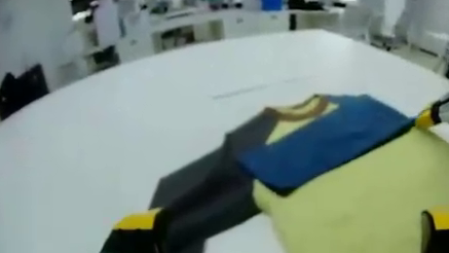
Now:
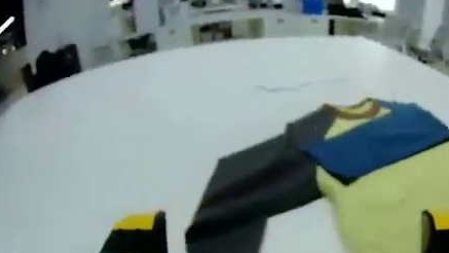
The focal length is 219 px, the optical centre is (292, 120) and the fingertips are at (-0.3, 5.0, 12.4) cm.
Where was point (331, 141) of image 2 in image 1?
[271, 148]
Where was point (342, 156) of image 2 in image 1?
[282, 164]
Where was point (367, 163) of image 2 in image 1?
[309, 168]
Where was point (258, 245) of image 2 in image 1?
out of view
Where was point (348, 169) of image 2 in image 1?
[287, 178]
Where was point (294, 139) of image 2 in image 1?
[231, 150]
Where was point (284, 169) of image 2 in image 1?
[221, 184]
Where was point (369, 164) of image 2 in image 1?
[312, 169]
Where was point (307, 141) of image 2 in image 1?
[245, 151]
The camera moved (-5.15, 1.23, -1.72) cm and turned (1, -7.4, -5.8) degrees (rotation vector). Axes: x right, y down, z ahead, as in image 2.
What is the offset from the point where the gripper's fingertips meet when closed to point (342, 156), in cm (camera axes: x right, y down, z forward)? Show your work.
Same point in image 1: (282, 164)
Lens distortion: small
Corrected for the turn = (282, 164) rotated by (-1, 7.4, 5.8) degrees = (306, 168)
Disparity in x = 306 - 342 = -36 px
Pixels from centre = 306 - 292 = 14 px
Depth = (focal length * move right - pixels from centre * move ahead) / disparity = (219 * (-5.15) - 14 * (-1.72)) / (-36) = (-1127.85 - (-24.08)) / (-36) = -1103.77 / (-36) = 30.7 cm
Right of the camera: about 7.3 cm
Down from the camera: about 5.2 cm
Offset = (right, down, depth) - fingertips = (7.3, 5.2, 30.7) - (-0.3, 5.0, 12.4) = (7.6, 0.2, 18.3) cm
Between the fingers? no
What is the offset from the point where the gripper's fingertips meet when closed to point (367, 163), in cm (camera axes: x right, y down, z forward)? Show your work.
Same point in image 1: (309, 168)
Lens distortion: too large to triangulate
Estimated depth: about 29.4 cm
Right of the camera: about 10.7 cm
Down from the camera: about 6.0 cm
Offset = (right, down, depth) - fingertips = (10.7, 6.0, 29.4) - (-0.3, 5.0, 12.4) = (11.0, 1.0, 17.0) cm
Between the fingers? no
